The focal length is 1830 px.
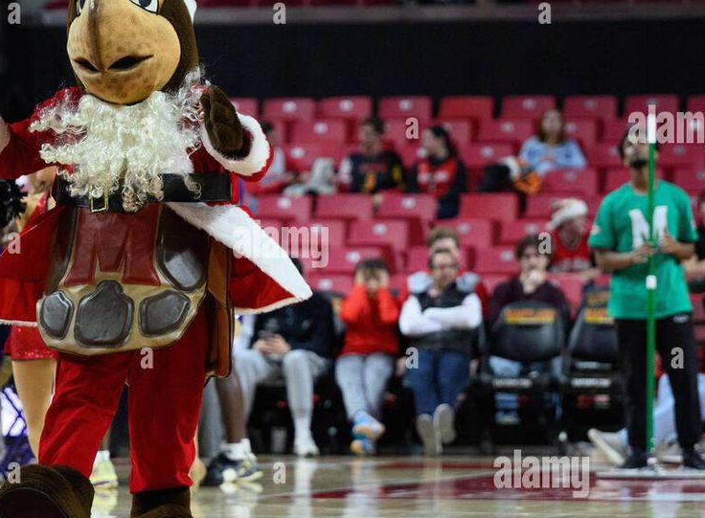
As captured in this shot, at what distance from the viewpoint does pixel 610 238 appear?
30.9 ft

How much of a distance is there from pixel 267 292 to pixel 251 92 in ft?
32.9

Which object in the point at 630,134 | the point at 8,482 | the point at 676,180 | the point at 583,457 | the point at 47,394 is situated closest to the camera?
the point at 8,482

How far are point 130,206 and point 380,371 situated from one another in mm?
6534

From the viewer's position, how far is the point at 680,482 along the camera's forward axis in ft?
29.7

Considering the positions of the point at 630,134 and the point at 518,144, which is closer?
the point at 630,134

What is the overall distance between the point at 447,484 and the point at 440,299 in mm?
2915

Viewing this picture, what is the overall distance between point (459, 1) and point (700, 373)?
4.75 m

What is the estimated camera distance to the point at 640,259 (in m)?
9.10

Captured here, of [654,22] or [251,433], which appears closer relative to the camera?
[251,433]

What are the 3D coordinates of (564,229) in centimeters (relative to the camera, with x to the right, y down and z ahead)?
(146, -20, 1267)

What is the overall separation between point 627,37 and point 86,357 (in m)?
10.3

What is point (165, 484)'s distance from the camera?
5.66m

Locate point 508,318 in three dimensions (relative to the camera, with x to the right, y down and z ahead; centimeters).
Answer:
(100, 38, 1175)

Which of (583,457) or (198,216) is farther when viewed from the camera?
(583,457)

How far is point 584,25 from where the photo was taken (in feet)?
49.9

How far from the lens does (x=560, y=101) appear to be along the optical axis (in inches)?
599

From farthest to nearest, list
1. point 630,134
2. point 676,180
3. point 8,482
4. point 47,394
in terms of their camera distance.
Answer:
point 676,180
point 630,134
point 47,394
point 8,482

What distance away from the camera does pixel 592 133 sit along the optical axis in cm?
1435

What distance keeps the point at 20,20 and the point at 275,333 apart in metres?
4.72

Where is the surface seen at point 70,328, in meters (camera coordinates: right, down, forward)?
(-0.84, 0.21, 5.43)

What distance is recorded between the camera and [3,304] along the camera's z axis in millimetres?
5795

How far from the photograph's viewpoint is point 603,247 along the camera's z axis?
940 centimetres
